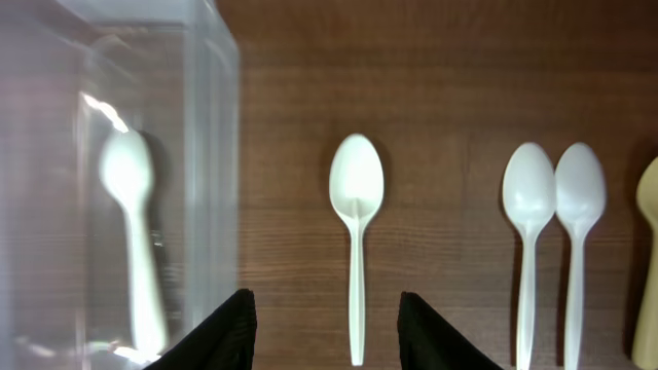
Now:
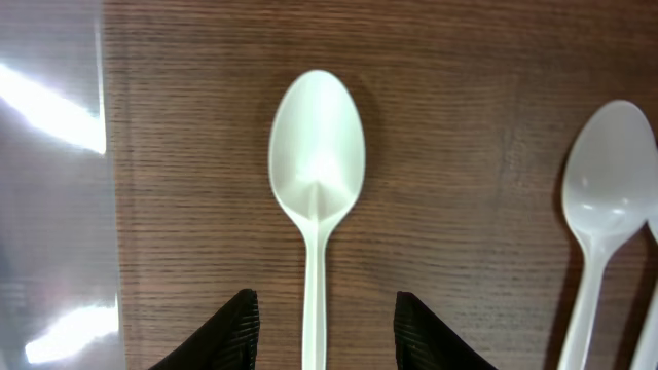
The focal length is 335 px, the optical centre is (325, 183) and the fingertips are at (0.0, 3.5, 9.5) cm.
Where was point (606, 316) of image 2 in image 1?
[545, 279]
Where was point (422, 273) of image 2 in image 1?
[422, 254]
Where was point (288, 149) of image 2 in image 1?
[340, 179]
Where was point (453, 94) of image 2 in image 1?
[432, 144]
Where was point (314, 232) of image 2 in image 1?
[356, 227]
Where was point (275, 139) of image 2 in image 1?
[333, 174]
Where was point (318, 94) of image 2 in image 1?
[356, 148]
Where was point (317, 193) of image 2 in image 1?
[356, 204]
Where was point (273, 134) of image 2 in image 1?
[332, 171]
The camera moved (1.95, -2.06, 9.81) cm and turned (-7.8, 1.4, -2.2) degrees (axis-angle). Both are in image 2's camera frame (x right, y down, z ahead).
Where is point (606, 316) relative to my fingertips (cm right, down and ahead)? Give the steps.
In image 1: (545, 279)
Lens distortion: small
With the camera's turn undone = (545, 279) rotated by (7.8, -1.4, 2.2) degrees = (524, 238)
Disparity in x = 524 - 606 = -82 px
Pixels from centre = 524 - 325 = 199 px
Depth = (focal length * move right - pixels from centre * move ahead) / disparity = (335 * 1.95 - 199 * 9.81) / (-82) = (653.25 - 1952.19) / (-82) = -1298.94 / (-82) = 15.8 cm
Right of the camera: about 13.4 cm
Down from the camera: about 6.4 cm
Offset = (right, down, depth) - fingertips = (13.4, 6.4, 15.8) - (0.0, 3.5, 9.5) = (13.4, 2.9, 6.3) cm
Between the fingers? no
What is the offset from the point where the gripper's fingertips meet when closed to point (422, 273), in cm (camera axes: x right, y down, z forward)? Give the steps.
In image 1: (422, 254)
Lens distortion: small
With the camera's turn undone = (422, 254) rotated by (7.8, -1.4, 2.2) degrees = (410, 210)
Disparity in y = 210 - 273 = -63 px
Pixels from centre = 210 - 183 = 27 px
Depth = (focal length * move down - pixels from centre * move ahead) / disparity = (335 * (-2.06) - 27 * 9.81) / (-63) = (-690.1 - 264.87) / (-63) = -954.97 / (-63) = 15.2 cm
Right of the camera = (x - centre x) * depth / focal length = (422 - 325) * 15.2 / 335 = 4.4 cm
Down from the camera = (y - centre y) * depth / focal length = (273 - 183) * 15.2 / 335 = 4.1 cm
Offset = (right, down, depth) - fingertips = (4.4, 4.1, 15.2) - (0.0, 3.5, 9.5) = (4.4, 0.6, 5.7) cm
Between the fingers? no
